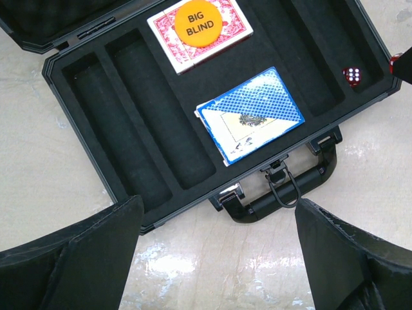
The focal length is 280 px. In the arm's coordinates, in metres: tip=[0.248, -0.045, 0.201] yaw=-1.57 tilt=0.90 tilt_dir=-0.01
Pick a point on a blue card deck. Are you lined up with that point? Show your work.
Blue card deck: pixel (249, 115)
Going straight down, the gripper lands at: (222, 188)
Offset right in the picture ≈ 0.028 m
Offset up in the picture ≈ 0.074 m
Picture right, in the arm's axes = (cos(yaw), sin(yaw)) = (cos(-1.57), sin(-1.57)) = (0.001, -1.000)
Picture up, in the arm's axes = (-sin(yaw), cos(yaw)) = (1.000, 0.001)
Move = offset right · picture right + offset up · picture up = 0.028 · (0.001, -1.000) + 0.074 · (1.000, 0.001) = (0.074, -0.028) m
Goal = tip + move = (0.248, -0.045) + (0.074, -0.028) = (0.322, -0.073) m
Distance to move = √(0.074² + (-0.028)²) = 0.079 m
Lined up (within 0.02 m)? 0.079 ≥ 0.02, so no
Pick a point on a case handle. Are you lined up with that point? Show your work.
Case handle: pixel (284, 194)
Going straight down, the gripper lands at: (222, 188)
Offset right in the picture ≈ 0.072 m
Offset up in the picture ≈ -0.007 m
Picture right, in the arm's axes = (cos(yaw), sin(yaw)) = (cos(-1.57), sin(-1.57)) = (0.001, -1.000)
Picture up, in the arm's axes = (-sin(yaw), cos(yaw)) = (1.000, 0.001)
Move = offset right · picture right + offset up · picture up = 0.072 · (0.001, -1.000) + (-0.007) · (1.000, 0.001) = (-0.007, -0.072) m
Goal = tip + move = (0.248, -0.045) + (-0.007, -0.072) = (0.241, -0.117) m
Distance to move = √((-0.007)² + (-0.072)²) = 0.072 m
Lined up (within 0.02 m)? 0.072 ≥ 0.02, so no
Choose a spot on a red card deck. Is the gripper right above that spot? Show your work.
Red card deck: pixel (167, 40)
Going straight down, the gripper lands at: (222, 188)
Offset right in the picture ≈ -0.057 m
Offset up in the picture ≈ 0.151 m
Picture right, in the arm's axes = (cos(yaw), sin(yaw)) = (cos(-1.57), sin(-1.57)) = (0.001, -1.000)
Picture up, in the arm's axes = (-sin(yaw), cos(yaw)) = (1.000, 0.001)
Move = offset right · picture right + offset up · picture up = -0.057 · (0.001, -1.000) + 0.151 · (1.000, 0.001) = (0.151, 0.057) m
Goal = tip + move = (0.248, -0.045) + (0.151, 0.057) = (0.399, 0.012) m
Distance to move = √(0.151² + 0.057²) = 0.161 m
Lined up (within 0.02 m)? 0.161 ≥ 0.02, so no
